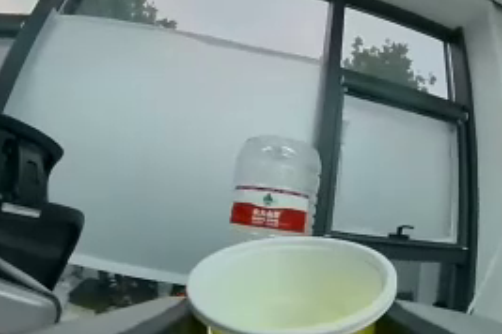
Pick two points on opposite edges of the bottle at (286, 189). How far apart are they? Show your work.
True span ≈ 20.7 cm
Edge pixels: (236, 184), (316, 192)
Span in the image = √((316 - 236)² + (192 - 184)²) = 80 px
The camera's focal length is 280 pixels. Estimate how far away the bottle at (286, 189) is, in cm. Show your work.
Distance = focal length × true span / span in the image = 280 × 20.7 / 80 = 72.5 cm
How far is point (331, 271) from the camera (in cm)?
11.5
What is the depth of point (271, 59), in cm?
140.9
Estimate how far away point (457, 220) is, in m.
1.390
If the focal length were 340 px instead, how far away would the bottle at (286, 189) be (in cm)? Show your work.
Distance = focal length × true span / span in the image = 340 × 20.7 / 80 = 88.0 cm
